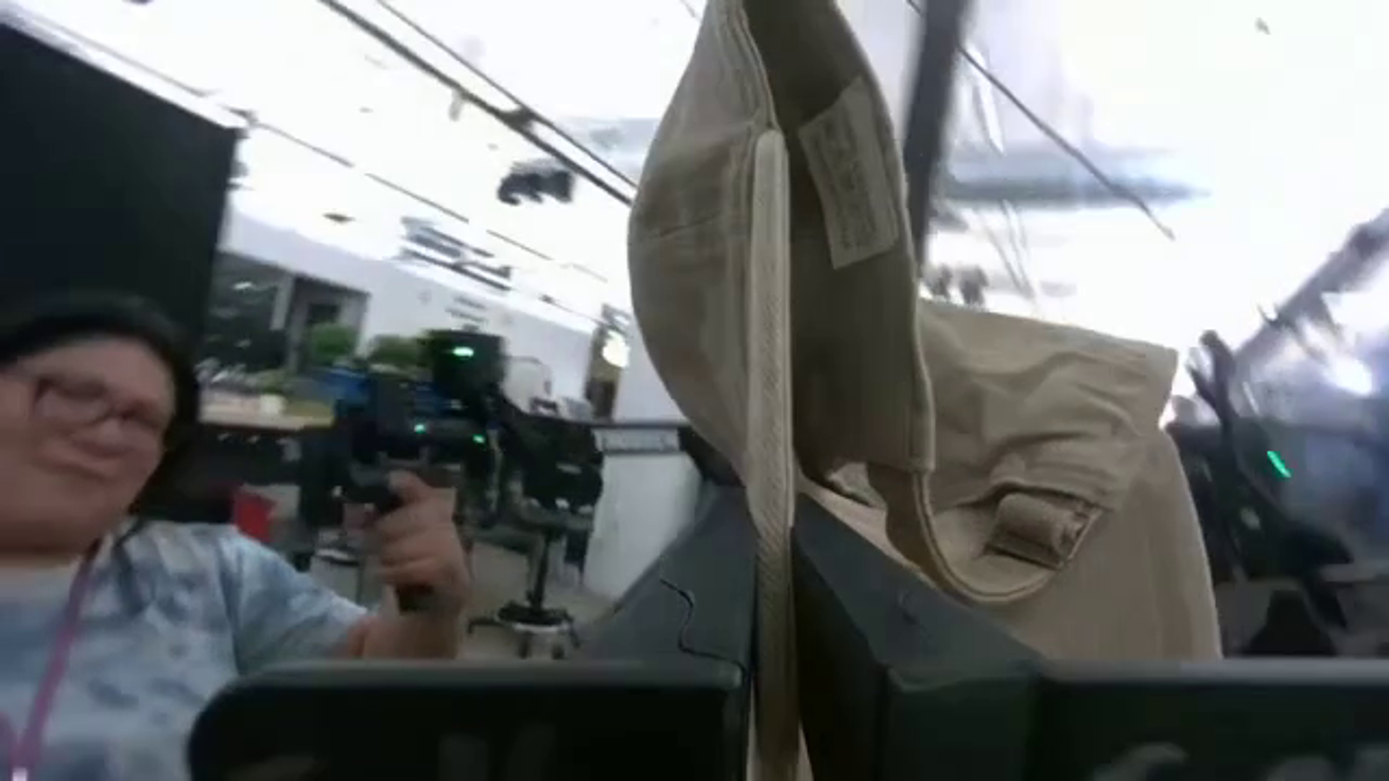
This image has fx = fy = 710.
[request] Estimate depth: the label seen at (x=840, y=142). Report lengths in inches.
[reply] Its depth is about 5.1 inches.
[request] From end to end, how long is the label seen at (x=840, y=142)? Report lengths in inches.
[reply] Estimated 1.1 inches.
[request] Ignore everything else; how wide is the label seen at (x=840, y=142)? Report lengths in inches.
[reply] Close to 0.5 inches.
